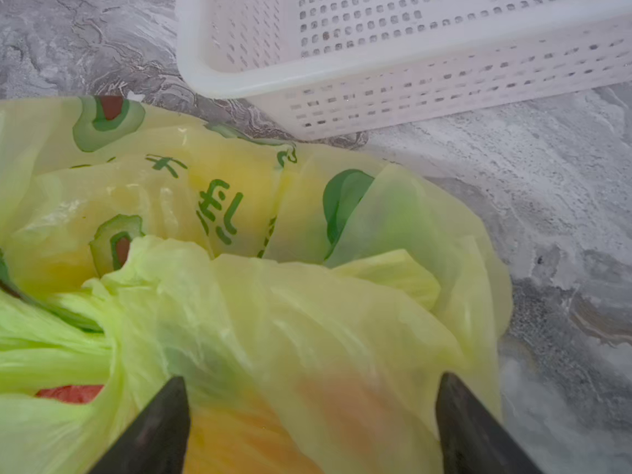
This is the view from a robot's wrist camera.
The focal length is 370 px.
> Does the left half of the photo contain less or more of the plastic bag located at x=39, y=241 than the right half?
More.
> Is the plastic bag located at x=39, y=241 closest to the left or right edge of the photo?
Left.
